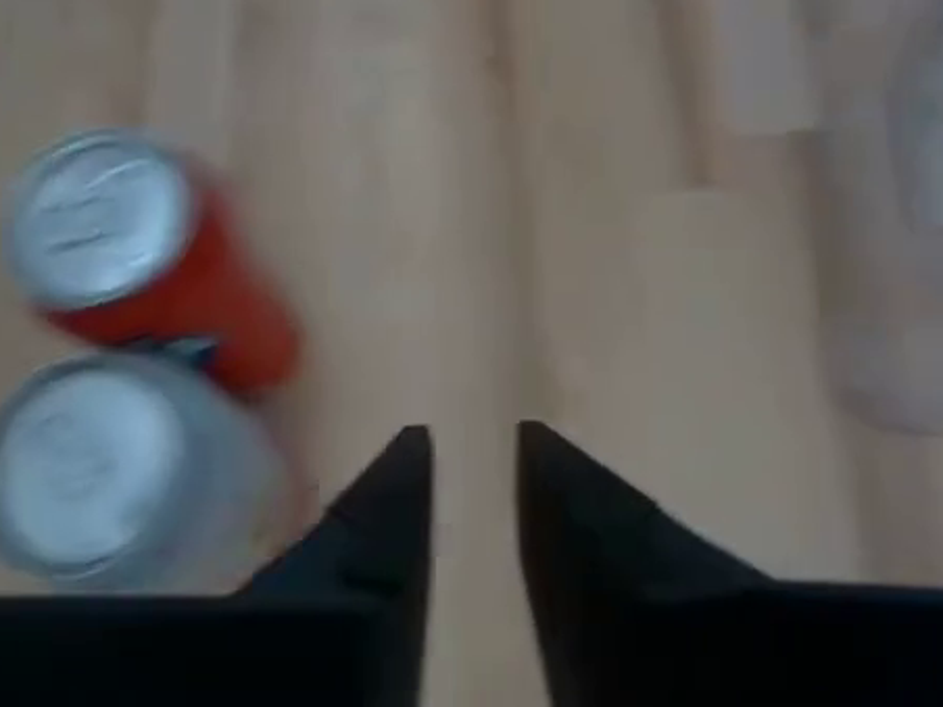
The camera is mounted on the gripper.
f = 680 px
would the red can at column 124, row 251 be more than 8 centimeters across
No
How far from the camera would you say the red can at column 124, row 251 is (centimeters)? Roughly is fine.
Around 18 centimeters
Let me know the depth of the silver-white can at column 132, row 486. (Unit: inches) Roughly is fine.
Around 6 inches
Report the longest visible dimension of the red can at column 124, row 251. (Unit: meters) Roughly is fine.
Around 0.08 meters
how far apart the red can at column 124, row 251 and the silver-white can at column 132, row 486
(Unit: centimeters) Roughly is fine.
Around 6 centimeters
